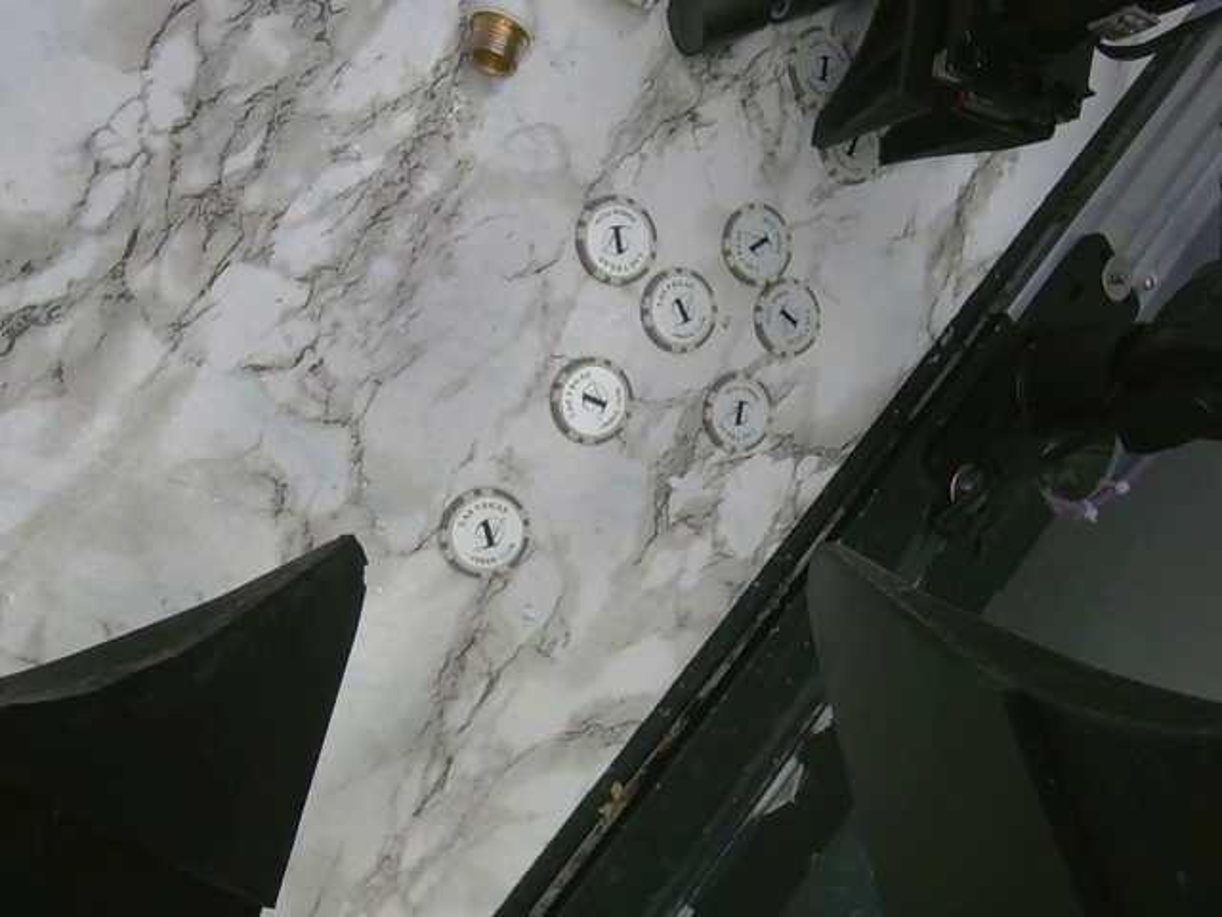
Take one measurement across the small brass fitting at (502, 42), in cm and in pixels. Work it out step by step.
Physical size: about 2.3 cm
Edges: (470, 42), (529, 42)
Size in pixels = 529 - 470 = 59 px
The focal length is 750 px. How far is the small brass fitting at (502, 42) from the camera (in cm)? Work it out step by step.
Depth = focal length * physical size / size in pixels = 750 * 2.3 / 59 = 29.2 cm
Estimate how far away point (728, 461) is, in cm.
38.1
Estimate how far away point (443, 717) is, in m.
0.333
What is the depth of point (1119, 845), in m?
0.061
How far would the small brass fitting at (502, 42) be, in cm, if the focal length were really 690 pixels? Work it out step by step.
Depth = focal length * physical size / size in pixels = 690 * 2.3 / 59 = 26.9 cm
